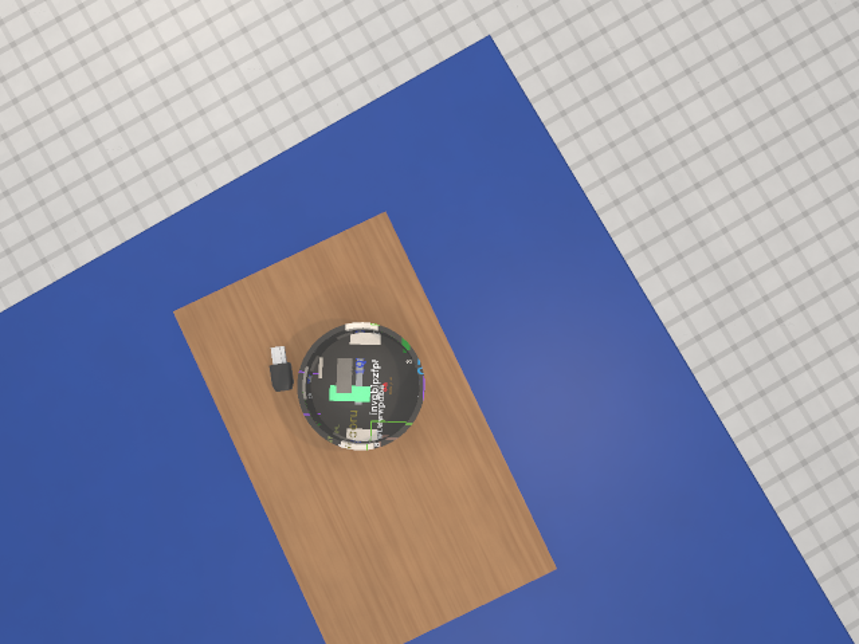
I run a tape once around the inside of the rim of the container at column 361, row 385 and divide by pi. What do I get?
about 0.097 meters
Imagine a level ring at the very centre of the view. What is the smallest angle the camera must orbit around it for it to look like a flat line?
about 86 deg
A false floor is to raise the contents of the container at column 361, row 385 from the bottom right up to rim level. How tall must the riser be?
about 0.053 meters
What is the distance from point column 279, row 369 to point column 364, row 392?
about 0.076 meters
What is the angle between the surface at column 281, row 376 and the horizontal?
about 1 deg
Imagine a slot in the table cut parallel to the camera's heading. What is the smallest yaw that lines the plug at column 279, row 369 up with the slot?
about 8 deg
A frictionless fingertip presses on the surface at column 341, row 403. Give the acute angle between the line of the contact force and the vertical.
about 0 deg
